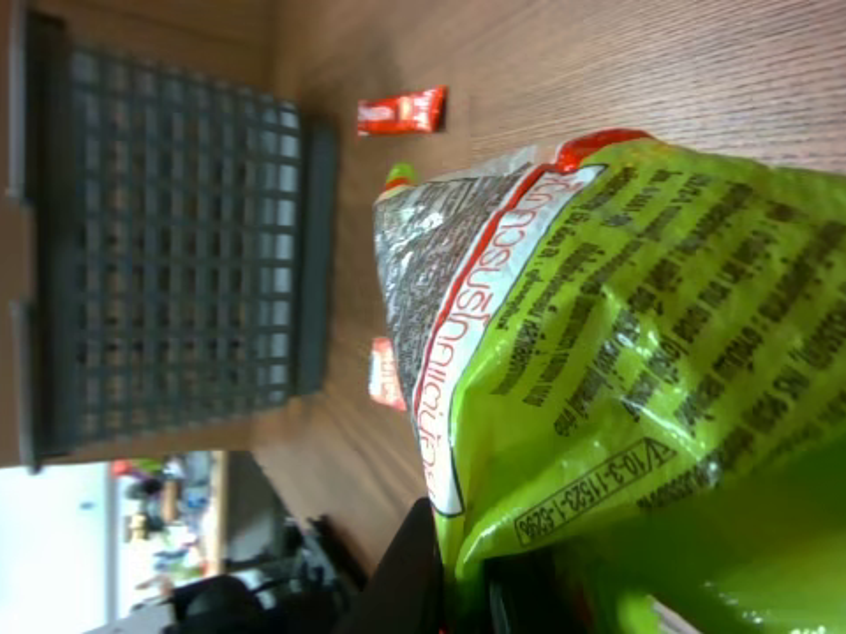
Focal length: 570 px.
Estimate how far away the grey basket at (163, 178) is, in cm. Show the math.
True span ≈ 34.7 cm
Edges: (155, 430), (166, 66)
Span in pixels = √((166 - 155)² + (430 - 66)²) = 364 px
Depth = focal length × true span / span in pixels = 570 × 34.7 / 364 = 54.3 cm
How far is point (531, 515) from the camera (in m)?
0.073
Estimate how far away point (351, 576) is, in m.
0.561
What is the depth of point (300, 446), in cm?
73.9
